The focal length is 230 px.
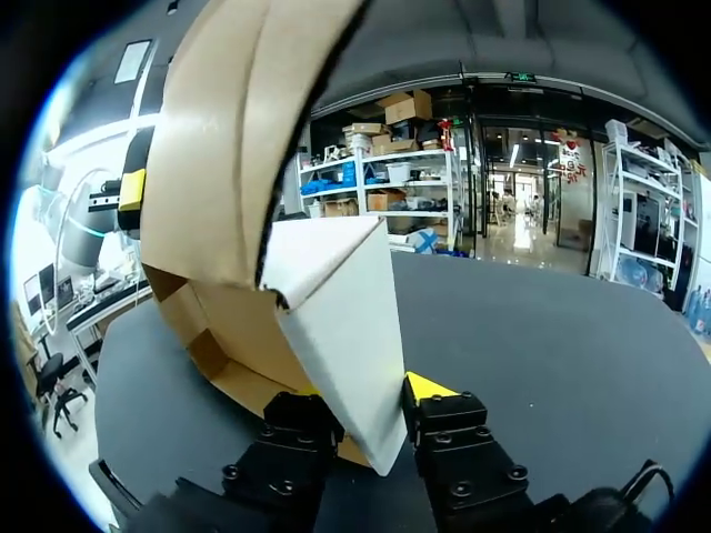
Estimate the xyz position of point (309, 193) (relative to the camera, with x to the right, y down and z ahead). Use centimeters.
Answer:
(-95.4, -137.6, 326.7)

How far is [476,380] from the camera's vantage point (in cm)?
17.8

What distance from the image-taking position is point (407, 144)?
87.85 inches

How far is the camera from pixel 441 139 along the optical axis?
2.061m

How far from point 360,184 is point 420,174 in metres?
0.783

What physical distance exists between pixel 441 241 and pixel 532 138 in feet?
10.574

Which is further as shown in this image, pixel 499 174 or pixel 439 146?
pixel 499 174

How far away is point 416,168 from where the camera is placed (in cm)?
248.3

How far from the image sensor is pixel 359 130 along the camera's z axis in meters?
2.373

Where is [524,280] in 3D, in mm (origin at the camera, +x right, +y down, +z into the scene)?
(289, -8, 377)

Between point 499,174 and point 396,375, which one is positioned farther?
point 499,174

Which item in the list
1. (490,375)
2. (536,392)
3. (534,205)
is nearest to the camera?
(536,392)

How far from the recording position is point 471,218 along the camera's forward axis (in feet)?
7.994

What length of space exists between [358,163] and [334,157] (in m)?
0.520

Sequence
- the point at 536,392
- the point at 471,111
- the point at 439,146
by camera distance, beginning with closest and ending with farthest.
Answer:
the point at 536,392
the point at 439,146
the point at 471,111

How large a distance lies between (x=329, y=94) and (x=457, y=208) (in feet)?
8.294

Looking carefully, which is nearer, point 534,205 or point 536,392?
point 536,392

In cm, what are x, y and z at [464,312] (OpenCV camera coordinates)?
(12.3, 3.7, 29.2)

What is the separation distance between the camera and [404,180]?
2524 mm

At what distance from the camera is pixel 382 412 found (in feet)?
0.276

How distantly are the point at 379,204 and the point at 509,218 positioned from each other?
4.008 metres

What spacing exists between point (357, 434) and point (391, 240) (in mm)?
2492

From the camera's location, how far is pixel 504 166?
14.387 ft
